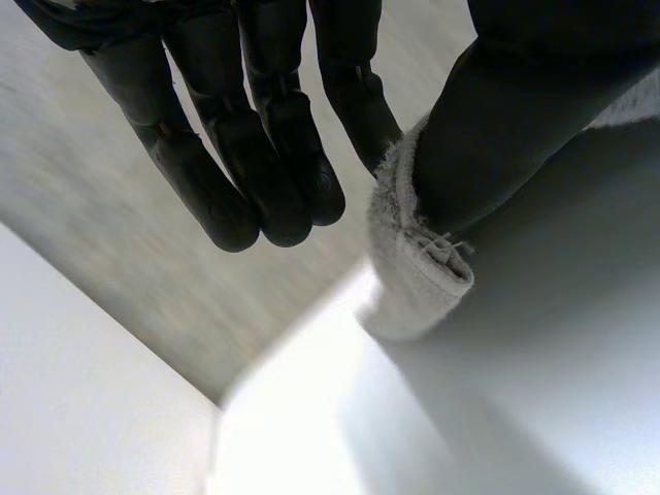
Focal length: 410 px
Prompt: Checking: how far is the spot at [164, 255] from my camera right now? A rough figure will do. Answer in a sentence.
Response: Seen from the camera, the spot at [164, 255] lies at a depth of 56 centimeters.

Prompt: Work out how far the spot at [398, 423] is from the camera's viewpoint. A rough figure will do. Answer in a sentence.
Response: The camera depth at the spot at [398, 423] is 29 centimeters.

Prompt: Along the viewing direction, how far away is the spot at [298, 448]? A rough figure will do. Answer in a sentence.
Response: Judging by eye, the spot at [298, 448] is 36 centimeters from the camera.

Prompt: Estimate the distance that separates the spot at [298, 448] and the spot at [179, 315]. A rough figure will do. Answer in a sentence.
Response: From the spot at [298, 448] to the spot at [179, 315] it is 31 centimeters.

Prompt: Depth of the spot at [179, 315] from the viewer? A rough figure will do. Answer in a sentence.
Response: The spot at [179, 315] lies at roughly 59 centimeters from the camera.

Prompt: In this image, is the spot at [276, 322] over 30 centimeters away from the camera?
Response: Yes

